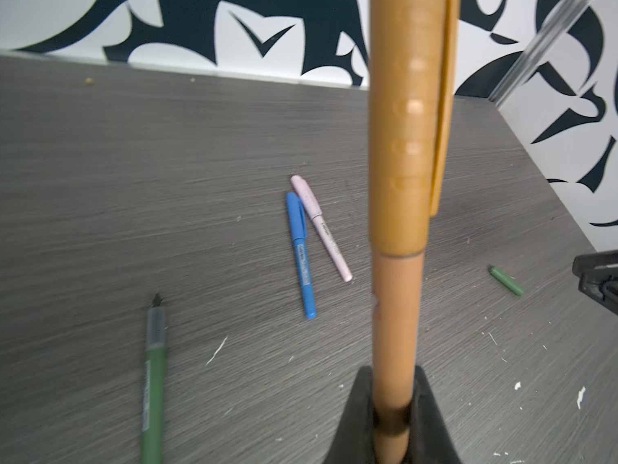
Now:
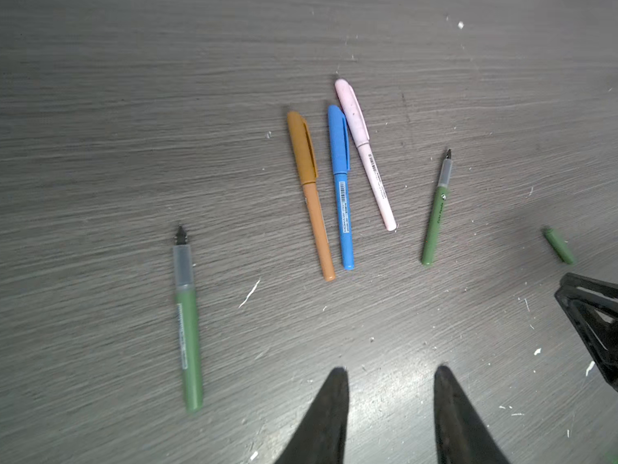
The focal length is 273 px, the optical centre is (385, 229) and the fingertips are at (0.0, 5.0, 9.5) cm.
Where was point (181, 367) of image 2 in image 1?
[141, 433]
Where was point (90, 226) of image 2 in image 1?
[76, 302]
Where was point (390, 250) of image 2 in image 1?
[349, 299]
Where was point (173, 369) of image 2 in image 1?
[133, 437]
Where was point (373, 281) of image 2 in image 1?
[337, 328]
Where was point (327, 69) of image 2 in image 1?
[285, 172]
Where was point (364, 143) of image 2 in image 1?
[317, 215]
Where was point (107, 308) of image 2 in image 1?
[75, 377]
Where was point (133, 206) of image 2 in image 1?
[117, 282]
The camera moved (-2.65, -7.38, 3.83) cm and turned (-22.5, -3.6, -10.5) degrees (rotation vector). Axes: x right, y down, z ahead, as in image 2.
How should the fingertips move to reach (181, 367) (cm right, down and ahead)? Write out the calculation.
Same point in image 1: (141, 433)
Lens distortion: small
Without the rotation = (141, 433) rotated by (22.5, 3.6, 10.5) degrees = (185, 259)
Parallax in y = 259 - 367 = -108 px
Pixels from centre = 259 - 229 = 30 px
Depth = (focal length * move down - pixels from centre * move ahead) / parallax = (273 * (-7.38) - 30 * 3.83) / (-108) = (-2014.74 - 114.9) / (-108) = -2129.64 / (-108) = 19.7 cm
Right of the camera: about -14.9 cm
Down from the camera: about 9.3 cm
From the fingertips = (right, down, depth) - fingertips = (-14.9, 9.3, 19.7) - (0.0, 5.0, 9.5) = (-14.9, 4.3, 10.2) cm
If I closed now, would that point be between the fingertips? no
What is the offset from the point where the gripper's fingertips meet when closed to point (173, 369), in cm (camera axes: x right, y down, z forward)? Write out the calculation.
Same point in image 1: (133, 437)
Lens distortion: small
Without the rotation = (133, 437) rotated by (22.5, 3.6, 10.5) degrees = (179, 260)
Parallax in y = 260 - 369 = -109 px
Pixels from centre = 260 - 229 = 31 px
Depth = (focal length * move down - pixels from centre * move ahead) / parallax = (273 * (-7.38) - 31 * 3.83) / (-109) = (-2014.74 - 118.73) / (-109) = -2133.47 / (-109) = 19.6 cm
Right of the camera: about -15.3 cm
Down from the camera: about 9.4 cm
From the fingertips = (right, down, depth) - fingertips = (-15.3, 9.4, 19.6) - (0.0, 5.0, 9.5) = (-15.3, 4.4, 10.1) cm
If I closed now, would that point be between the fingertips? no
